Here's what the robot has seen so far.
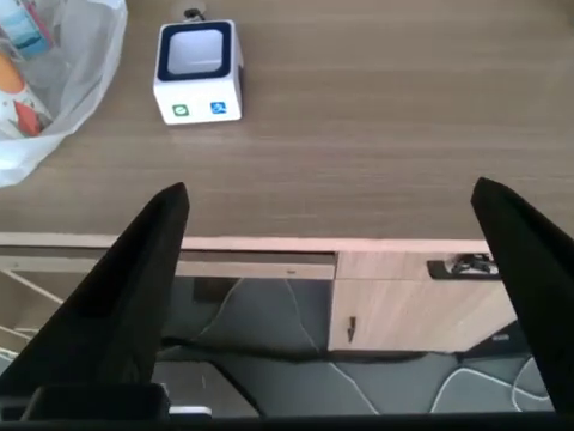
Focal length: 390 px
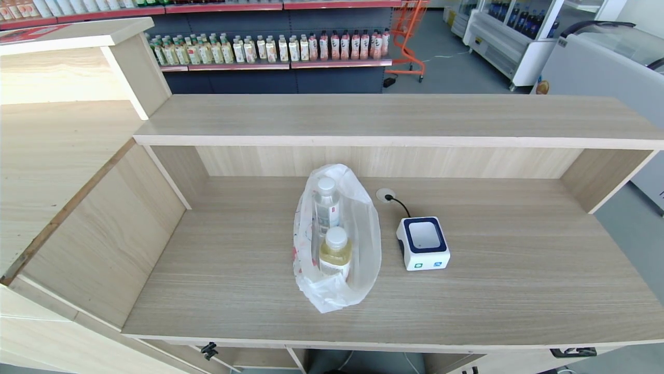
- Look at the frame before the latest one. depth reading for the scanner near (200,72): 458 mm
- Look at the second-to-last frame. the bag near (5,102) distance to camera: 428 mm
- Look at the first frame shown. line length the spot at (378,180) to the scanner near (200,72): 243 mm
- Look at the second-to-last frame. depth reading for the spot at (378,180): 447 mm
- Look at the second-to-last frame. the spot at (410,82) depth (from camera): 526 mm
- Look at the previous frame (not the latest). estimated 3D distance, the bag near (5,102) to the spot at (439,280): 620 mm
